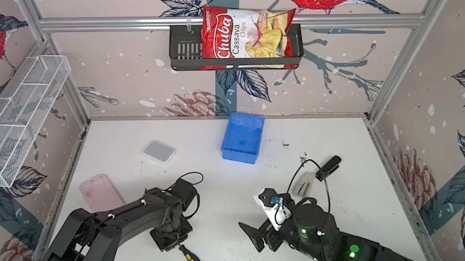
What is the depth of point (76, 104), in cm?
119.3
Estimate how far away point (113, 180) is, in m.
1.032
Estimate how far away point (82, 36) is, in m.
1.004
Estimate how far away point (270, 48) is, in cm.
89.5
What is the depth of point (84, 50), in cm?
103.8
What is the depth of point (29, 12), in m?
0.897
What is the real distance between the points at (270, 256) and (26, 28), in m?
1.005
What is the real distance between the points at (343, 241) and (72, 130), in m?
1.072
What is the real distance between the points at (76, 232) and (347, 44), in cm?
100.0
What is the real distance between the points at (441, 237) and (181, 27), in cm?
101.1
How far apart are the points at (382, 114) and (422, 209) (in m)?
0.404
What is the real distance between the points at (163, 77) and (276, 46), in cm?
44.3
